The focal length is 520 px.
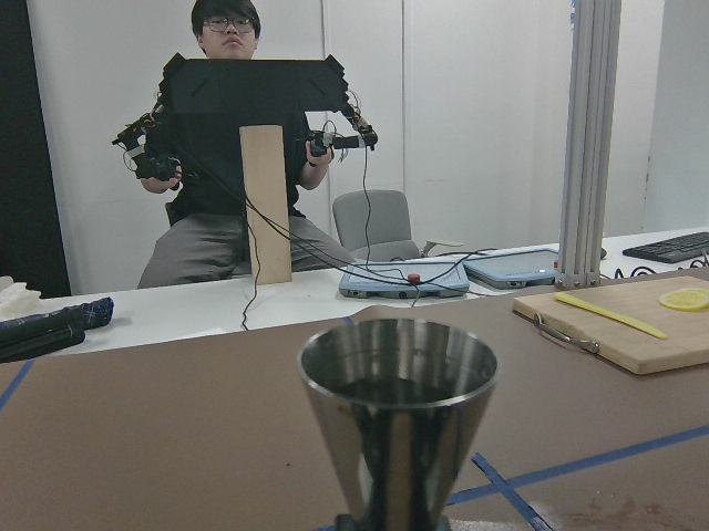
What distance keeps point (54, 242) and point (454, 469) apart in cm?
240.2

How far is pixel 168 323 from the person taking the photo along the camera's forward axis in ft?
3.447

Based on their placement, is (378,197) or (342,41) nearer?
(378,197)

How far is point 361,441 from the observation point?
0.374 ft

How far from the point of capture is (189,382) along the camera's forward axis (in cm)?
56.2

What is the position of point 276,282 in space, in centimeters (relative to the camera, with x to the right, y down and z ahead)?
(-20.1, 3.7, 131.9)

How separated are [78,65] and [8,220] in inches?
27.69

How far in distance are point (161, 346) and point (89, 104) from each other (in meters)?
1.936

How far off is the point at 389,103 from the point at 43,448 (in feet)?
8.084

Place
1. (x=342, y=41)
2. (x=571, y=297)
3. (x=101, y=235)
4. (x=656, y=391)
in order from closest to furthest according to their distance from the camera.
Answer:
1. (x=656, y=391)
2. (x=571, y=297)
3. (x=101, y=235)
4. (x=342, y=41)

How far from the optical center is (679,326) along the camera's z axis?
61.7 centimetres

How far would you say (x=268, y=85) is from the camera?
3.975ft

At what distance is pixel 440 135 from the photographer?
109.62 inches

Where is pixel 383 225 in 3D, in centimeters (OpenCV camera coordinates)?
(13.0, -19.6, 233.1)

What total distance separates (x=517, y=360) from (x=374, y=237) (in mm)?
1743

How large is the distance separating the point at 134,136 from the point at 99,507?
123.5 centimetres

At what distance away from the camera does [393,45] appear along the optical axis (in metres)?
2.593

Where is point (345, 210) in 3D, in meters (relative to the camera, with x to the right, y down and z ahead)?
(-0.043, -0.245, 2.189)

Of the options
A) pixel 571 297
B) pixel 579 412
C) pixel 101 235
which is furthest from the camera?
pixel 101 235

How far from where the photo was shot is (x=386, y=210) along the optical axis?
91.80 inches

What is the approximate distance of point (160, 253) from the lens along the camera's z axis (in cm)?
146.9

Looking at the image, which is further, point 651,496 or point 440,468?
point 651,496

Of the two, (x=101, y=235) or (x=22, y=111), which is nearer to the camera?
(x=22, y=111)
